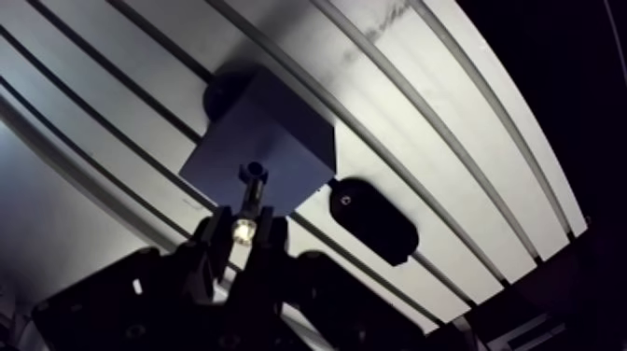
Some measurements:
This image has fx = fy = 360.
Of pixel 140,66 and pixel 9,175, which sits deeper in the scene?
Probably pixel 9,175.

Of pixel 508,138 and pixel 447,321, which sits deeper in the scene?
Probably pixel 447,321.

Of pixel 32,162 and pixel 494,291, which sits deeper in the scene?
Probably pixel 494,291.

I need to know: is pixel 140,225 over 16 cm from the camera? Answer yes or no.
Yes

